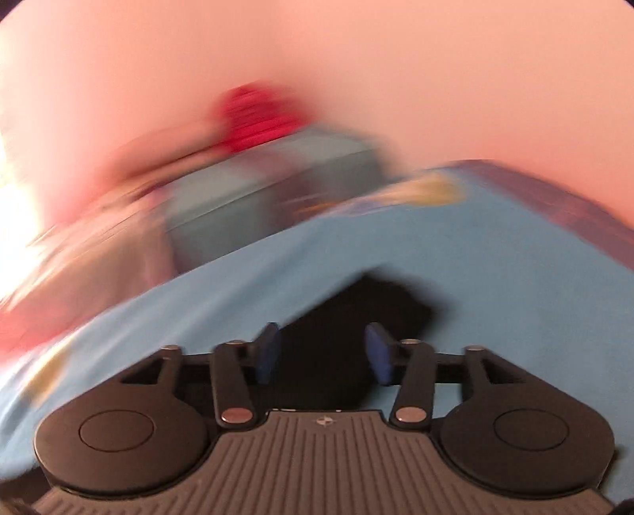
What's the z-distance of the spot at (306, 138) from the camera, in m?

~1.025 meters

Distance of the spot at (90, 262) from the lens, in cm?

~60.3 centimeters

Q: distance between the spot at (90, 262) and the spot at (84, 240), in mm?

~134 millimeters

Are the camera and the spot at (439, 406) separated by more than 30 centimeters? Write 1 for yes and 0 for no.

0

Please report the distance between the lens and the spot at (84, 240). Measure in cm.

~67.0 centimeters

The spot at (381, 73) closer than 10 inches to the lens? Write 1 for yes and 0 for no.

0

